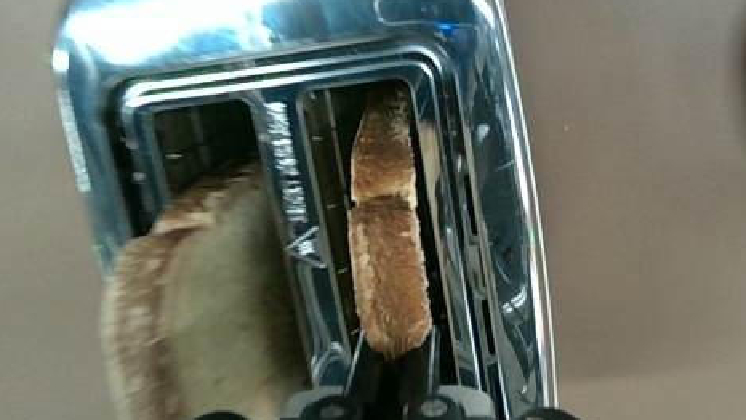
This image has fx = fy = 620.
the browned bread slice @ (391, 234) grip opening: 1.8 centimetres
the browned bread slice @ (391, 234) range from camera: 15.4 centimetres
